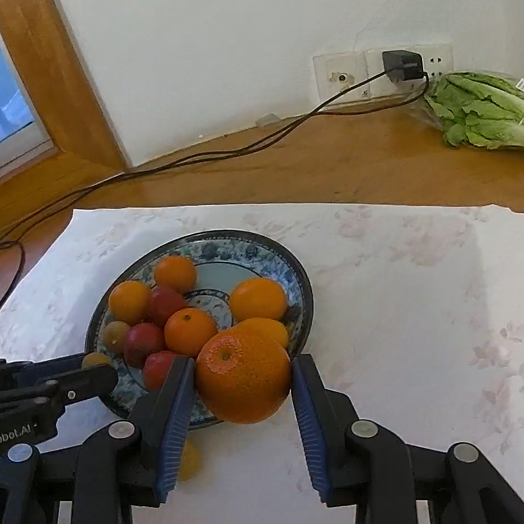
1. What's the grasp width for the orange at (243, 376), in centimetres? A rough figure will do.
3 cm.
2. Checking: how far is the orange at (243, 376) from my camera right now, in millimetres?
108 mm.
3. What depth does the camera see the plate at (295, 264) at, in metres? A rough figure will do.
0.25 m.
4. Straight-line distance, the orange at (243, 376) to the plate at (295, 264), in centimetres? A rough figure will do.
15 cm.
